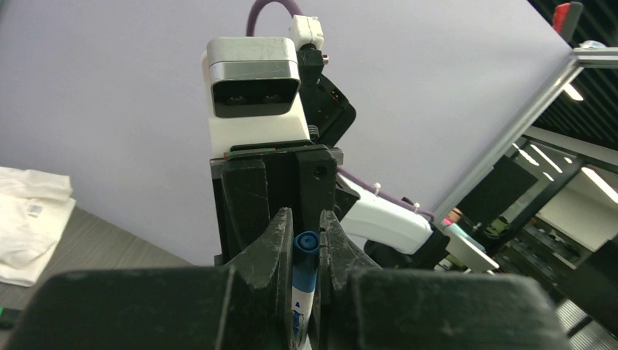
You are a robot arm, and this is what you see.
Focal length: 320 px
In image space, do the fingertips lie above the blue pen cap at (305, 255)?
yes

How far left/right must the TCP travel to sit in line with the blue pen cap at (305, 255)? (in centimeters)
right 0.1

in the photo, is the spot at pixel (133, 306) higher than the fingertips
no

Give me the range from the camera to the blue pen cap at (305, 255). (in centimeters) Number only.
13.2

